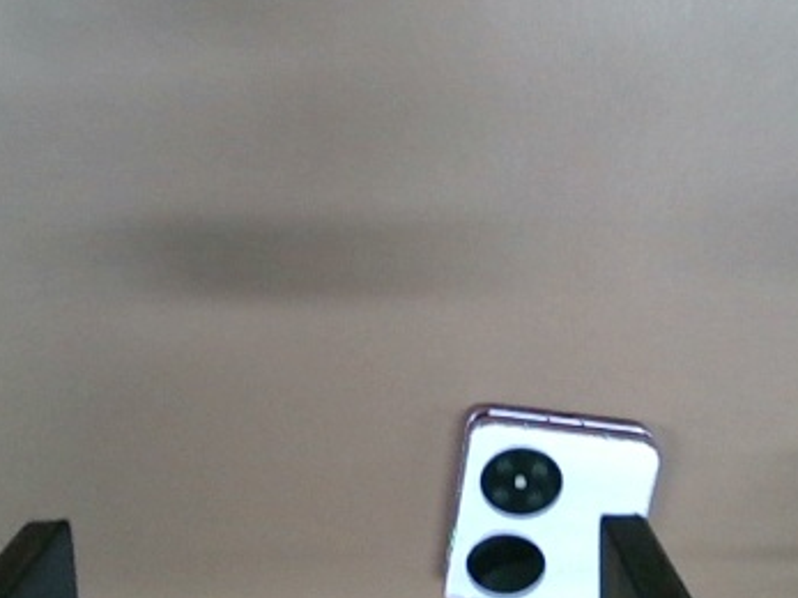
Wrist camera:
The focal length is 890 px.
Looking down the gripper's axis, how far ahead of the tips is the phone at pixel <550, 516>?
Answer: 192 millimetres
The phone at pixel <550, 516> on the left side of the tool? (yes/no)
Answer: No
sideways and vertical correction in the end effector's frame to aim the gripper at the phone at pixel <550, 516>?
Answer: Right 76 millimetres and down 90 millimetres
